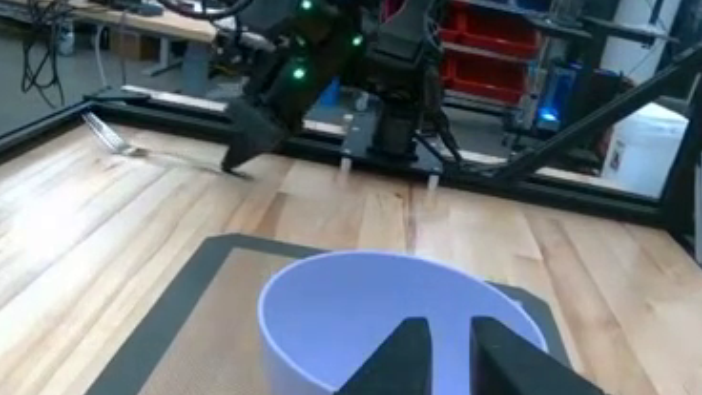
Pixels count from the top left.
Between the bowl at pixel 338,321 and point 630,239, the nearer to the camera turns out to be the bowl at pixel 338,321.
Comparing point 557,170 and point 561,271, the more distant object is point 557,170.
The bowl at pixel 338,321 and point 399,258 are 54 mm apart.
In camera coordinates, point 103,323 has a depth of 398 mm.
